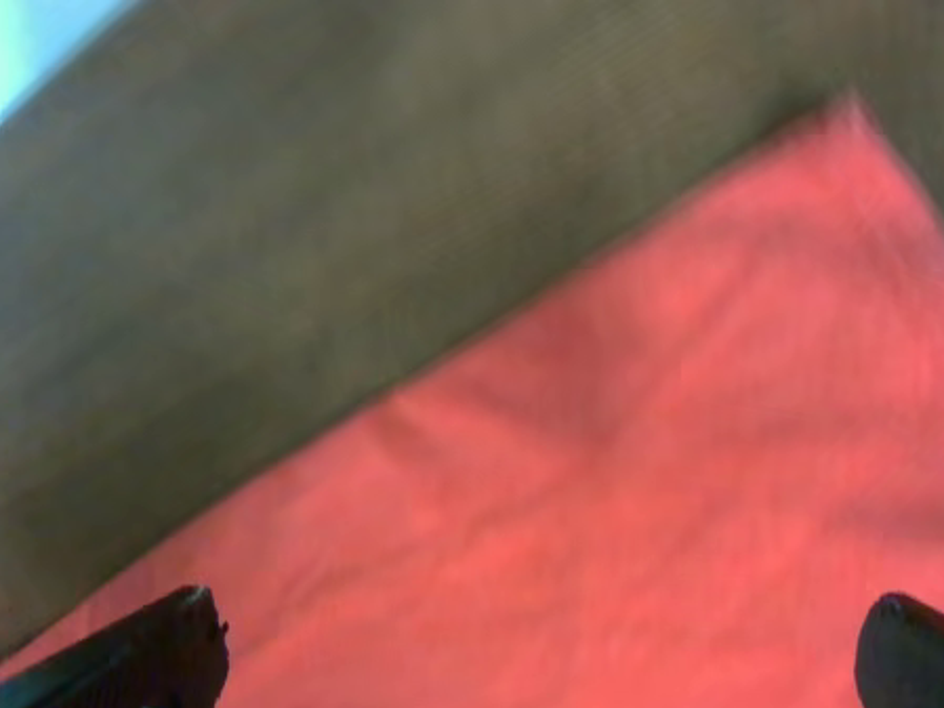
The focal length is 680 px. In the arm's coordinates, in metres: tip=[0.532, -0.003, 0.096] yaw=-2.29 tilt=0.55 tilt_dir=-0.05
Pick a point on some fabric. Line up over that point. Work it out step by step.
Fabric: pixel (562, 566)
Spot straight below the gripper: (672, 500)
Offset right in the image: about -0.033 m
Offset up in the image: about -0.022 m
Image right, in the arm's axes = (cos(yaw), sin(yaw)) = (cos(-2.29), sin(-2.29)) = (-0.659, -0.752)
Image up, in the arm's axes = (-sin(yaw), cos(yaw)) = (0.752, -0.659)
Move = offset right * image right + offset up * image up = -0.033 * (-0.659, -0.752) + (-0.022) * (0.752, -0.659) = (0.005, 0.039) m
New position = tip + move = (0.532, -0.003) + (0.005, 0.039) = (0.537, 0.036) m
Length of the move = sqrt(0.005^2 + 0.039^2) = 0.039 m
Lined up to begin with (within 0.02 m)? 0.039 >= 0.02, so no
